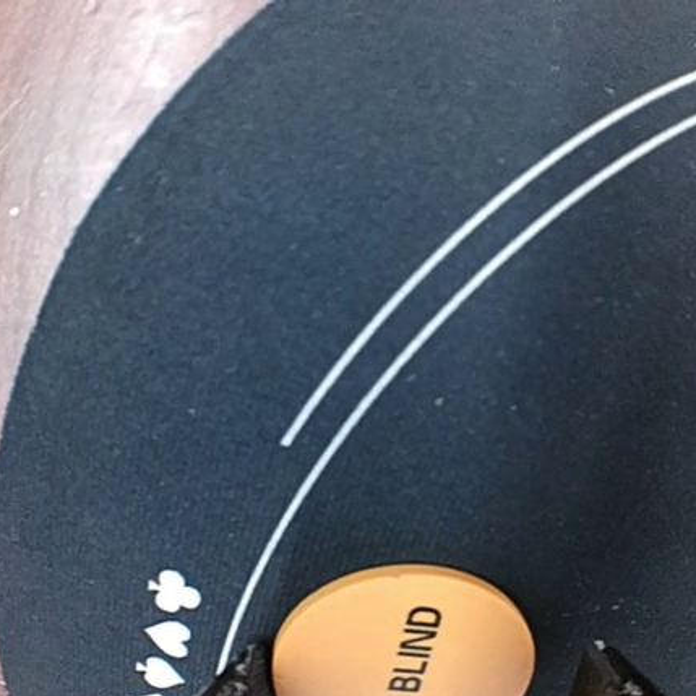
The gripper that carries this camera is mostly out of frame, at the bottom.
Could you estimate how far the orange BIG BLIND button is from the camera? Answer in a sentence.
The camera is 8.8 cm from the orange BIG BLIND button.
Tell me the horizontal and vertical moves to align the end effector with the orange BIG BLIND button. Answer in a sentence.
I'd say 0.5 cm left and 0.8 cm up.
